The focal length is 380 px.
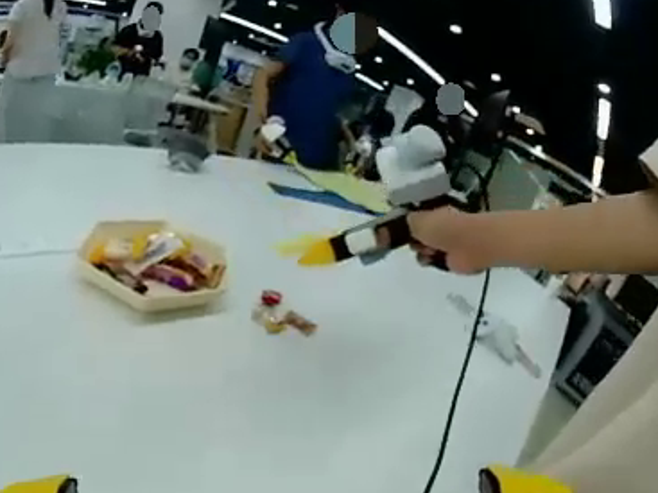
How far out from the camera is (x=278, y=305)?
52.3 cm

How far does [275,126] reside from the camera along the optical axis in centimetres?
139.9

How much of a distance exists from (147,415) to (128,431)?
2.6 cm

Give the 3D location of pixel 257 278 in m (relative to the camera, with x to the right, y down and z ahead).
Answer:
(-0.109, 0.049, 0.571)

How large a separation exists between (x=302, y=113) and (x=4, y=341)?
147.6 centimetres

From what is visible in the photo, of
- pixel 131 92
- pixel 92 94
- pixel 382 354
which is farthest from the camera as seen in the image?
pixel 131 92

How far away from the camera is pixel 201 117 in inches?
146.70

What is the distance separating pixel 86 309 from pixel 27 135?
2.783 feet

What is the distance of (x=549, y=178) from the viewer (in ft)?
17.24

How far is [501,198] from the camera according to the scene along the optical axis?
18.604ft

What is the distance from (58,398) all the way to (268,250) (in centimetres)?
47.4

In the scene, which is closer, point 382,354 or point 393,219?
point 393,219

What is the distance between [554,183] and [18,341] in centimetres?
640.5

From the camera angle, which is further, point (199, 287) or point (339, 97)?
point (339, 97)

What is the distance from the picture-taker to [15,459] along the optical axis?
0.17 meters

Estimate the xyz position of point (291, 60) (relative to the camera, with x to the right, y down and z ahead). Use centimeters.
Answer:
(-13.3, -80.6, 149.6)

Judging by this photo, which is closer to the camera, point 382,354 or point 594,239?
point 594,239

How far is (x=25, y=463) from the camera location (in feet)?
0.57

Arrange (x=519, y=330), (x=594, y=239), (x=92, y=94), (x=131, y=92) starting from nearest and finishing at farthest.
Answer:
1. (x=594, y=239)
2. (x=519, y=330)
3. (x=92, y=94)
4. (x=131, y=92)

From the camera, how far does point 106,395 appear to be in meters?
0.27

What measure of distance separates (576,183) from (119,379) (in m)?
6.41

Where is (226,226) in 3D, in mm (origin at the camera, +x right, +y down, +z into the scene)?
(-195, -40, 713)

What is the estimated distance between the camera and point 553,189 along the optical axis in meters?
5.25
